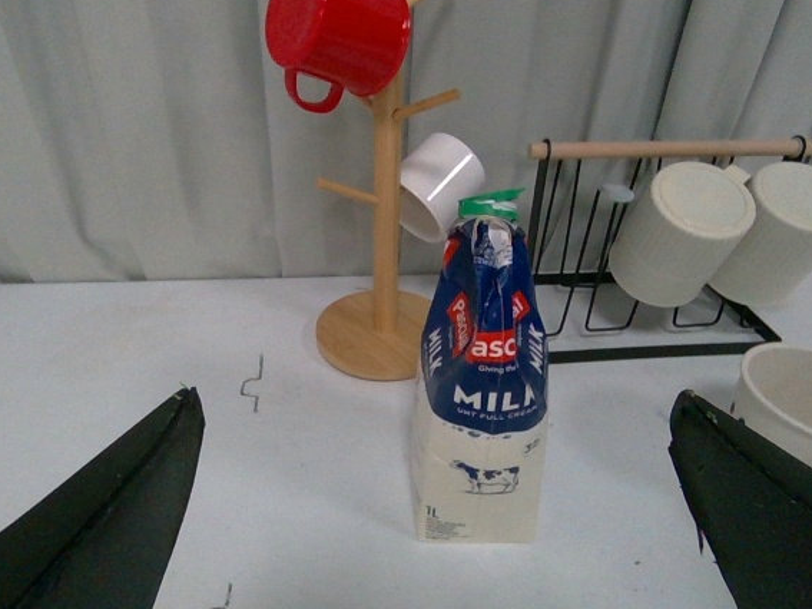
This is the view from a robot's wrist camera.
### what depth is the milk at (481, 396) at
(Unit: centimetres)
The depth of the milk at (481, 396) is 27.1 cm.

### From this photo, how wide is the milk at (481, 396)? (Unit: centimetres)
Width-wise, the milk at (481, 396) comes in at 6.8 cm.

